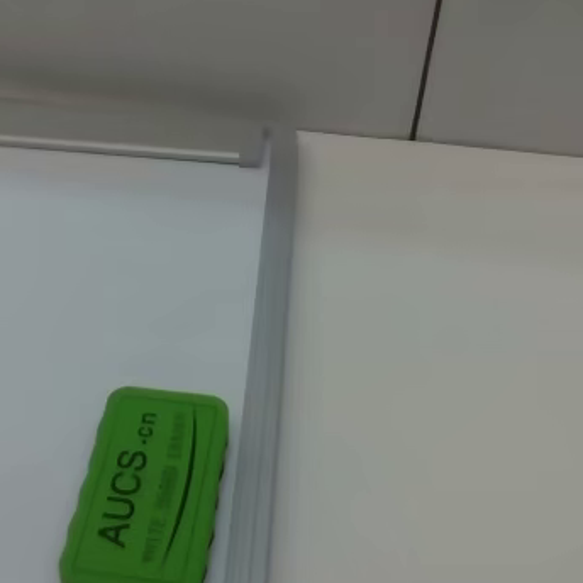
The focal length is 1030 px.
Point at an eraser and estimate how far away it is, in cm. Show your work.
Position in the image: (146, 502)
Edge pixels: (80, 492), (215, 514)
Apparent size = sqrt((215 - 80)^2 + (514 - 492)^2) = 137 px
Actual size ≈ 6.0 cm
Depth = focal length * actual size / apparent size = 1030 * 6.0 / 137 = 45.1 cm
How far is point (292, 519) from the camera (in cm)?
47.4
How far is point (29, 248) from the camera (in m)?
0.593
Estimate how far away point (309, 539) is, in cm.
46.7
